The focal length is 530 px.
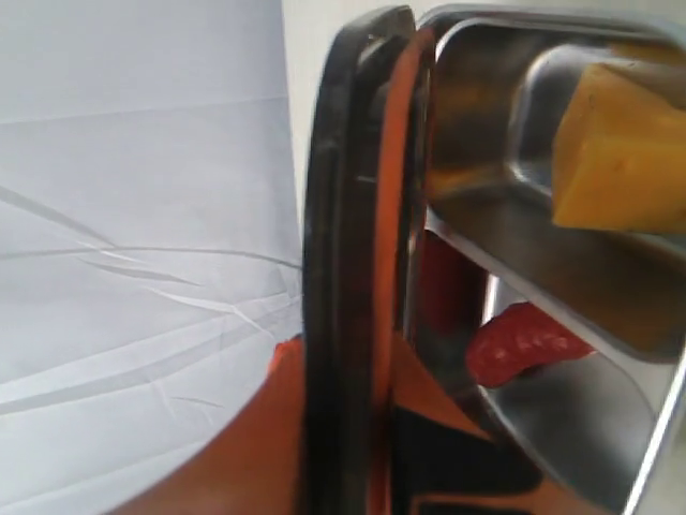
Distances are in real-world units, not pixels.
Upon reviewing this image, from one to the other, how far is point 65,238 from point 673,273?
1.845 ft

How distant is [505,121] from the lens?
247 mm

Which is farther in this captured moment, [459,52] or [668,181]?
[459,52]

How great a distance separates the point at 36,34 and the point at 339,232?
566mm

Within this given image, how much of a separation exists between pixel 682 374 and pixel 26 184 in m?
0.59

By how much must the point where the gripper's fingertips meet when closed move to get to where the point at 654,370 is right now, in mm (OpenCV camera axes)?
(82, 5, 24)

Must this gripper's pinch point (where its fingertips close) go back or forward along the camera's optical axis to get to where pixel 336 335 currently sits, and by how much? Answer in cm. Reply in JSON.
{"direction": "back", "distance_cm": 4.4}

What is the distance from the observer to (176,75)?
577 mm

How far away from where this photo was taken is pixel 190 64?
1.902 ft

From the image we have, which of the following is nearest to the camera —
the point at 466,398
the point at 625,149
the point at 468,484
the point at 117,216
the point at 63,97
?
the point at 468,484

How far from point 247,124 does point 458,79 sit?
0.43m

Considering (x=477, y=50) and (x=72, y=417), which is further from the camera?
(x=72, y=417)

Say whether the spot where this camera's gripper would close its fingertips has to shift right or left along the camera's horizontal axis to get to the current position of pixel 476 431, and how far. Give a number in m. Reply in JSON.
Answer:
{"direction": "right", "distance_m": 0.018}

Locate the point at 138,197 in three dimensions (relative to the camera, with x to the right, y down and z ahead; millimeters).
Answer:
(-225, -40, 589)

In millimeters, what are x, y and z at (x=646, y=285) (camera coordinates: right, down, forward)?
(100, 17, 175)

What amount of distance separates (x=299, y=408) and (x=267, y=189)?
1.887 feet

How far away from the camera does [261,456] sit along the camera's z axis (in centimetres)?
7.1

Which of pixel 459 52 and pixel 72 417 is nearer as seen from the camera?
pixel 459 52

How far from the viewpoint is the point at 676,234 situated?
6.80 inches

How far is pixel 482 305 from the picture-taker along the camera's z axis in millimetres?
289

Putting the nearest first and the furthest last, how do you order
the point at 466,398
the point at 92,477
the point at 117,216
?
the point at 466,398, the point at 117,216, the point at 92,477

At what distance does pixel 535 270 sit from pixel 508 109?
89mm

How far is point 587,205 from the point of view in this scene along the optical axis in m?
0.17

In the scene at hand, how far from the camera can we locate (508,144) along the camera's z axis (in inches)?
9.88

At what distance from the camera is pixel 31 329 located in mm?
575

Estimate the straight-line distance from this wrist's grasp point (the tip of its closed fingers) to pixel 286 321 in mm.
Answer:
588

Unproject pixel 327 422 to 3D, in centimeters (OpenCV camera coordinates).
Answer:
(-0.2, 2.8, 7.9)
